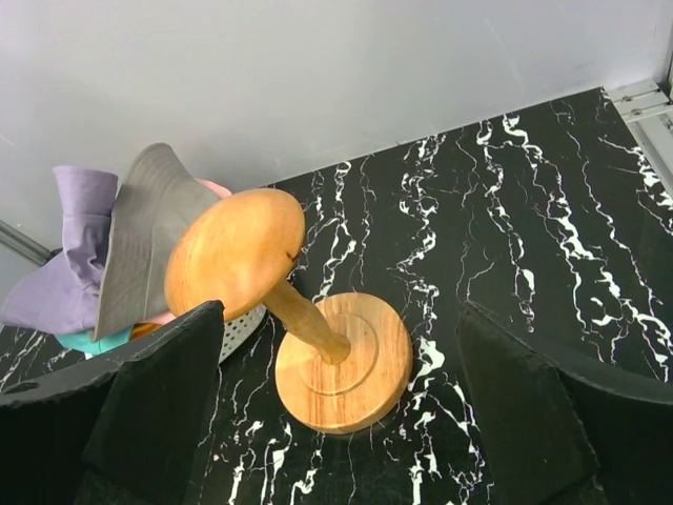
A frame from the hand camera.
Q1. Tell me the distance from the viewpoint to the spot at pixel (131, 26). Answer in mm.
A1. Approximately 521 mm

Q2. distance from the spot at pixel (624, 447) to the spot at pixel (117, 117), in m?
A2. Approximately 0.732 m

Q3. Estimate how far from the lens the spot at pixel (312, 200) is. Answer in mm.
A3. Approximately 648 mm

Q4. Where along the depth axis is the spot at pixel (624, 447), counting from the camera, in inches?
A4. Approximately 2.4 in

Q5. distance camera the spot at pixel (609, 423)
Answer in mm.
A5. Approximately 64 mm

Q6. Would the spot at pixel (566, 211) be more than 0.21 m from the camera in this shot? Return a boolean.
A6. True

